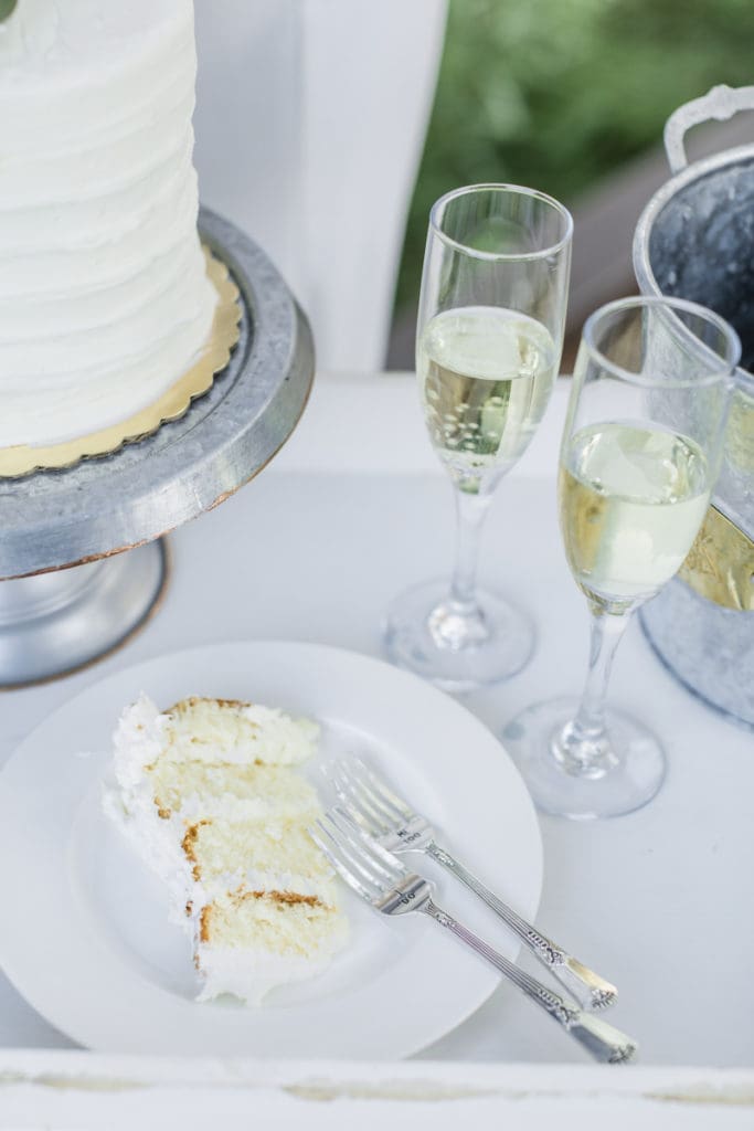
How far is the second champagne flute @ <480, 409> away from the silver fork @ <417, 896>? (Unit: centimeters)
Taking depth into account, the second champagne flute @ <480, 409> and the silver fork @ <417, 896> are 19.4 centimeters apart.
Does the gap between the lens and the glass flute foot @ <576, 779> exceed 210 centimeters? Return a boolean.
false
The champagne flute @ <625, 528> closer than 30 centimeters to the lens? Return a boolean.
false
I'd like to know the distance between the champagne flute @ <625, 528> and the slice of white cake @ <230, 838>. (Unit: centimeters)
A string stretched from the champagne flute @ <625, 528> to the slice of white cake @ <230, 838> would measure 19.3 centimeters.
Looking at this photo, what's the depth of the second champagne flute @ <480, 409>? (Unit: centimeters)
From the lens, the second champagne flute @ <480, 409> is about 79.9 centimeters away.
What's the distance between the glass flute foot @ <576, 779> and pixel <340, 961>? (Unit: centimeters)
The straight-line distance between the glass flute foot @ <576, 779> and pixel <340, 961> is 14.4 centimeters.
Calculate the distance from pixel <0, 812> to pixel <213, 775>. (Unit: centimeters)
Pixel <0, 812> and pixel <213, 775> are 8.5 centimeters apart.
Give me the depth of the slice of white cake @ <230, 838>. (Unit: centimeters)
The camera's distance to the slice of white cake @ <230, 838> comes out to 76.8 centimeters.
